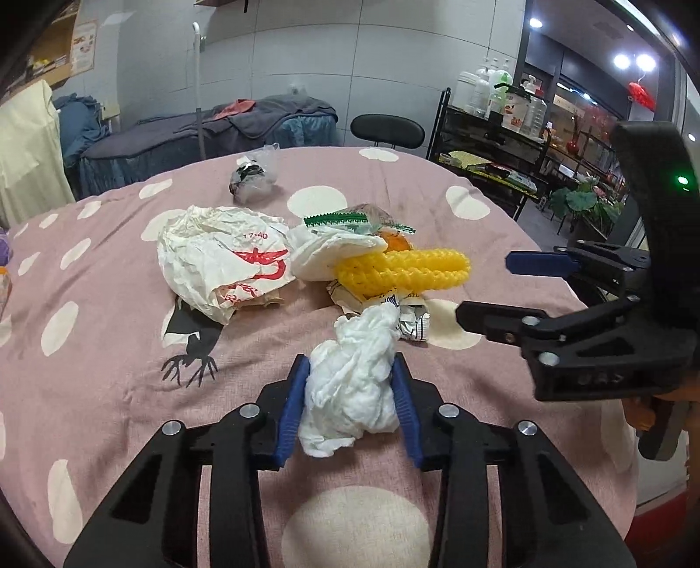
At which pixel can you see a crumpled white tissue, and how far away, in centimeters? [354, 384], 10.5 cm
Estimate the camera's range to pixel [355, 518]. approximately 8.9 cm
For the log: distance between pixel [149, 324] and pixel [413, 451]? approximately 20.3 cm
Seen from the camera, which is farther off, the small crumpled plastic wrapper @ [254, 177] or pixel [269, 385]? the small crumpled plastic wrapper @ [254, 177]
